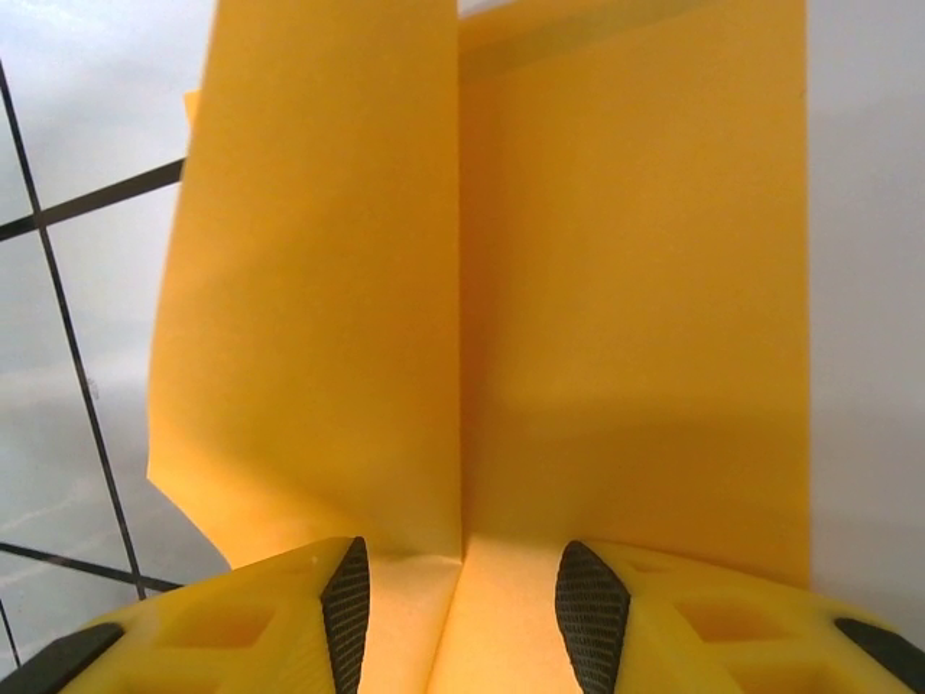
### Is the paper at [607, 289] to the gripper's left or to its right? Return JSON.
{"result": "right"}

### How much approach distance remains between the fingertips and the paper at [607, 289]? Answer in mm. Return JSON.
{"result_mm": 7}

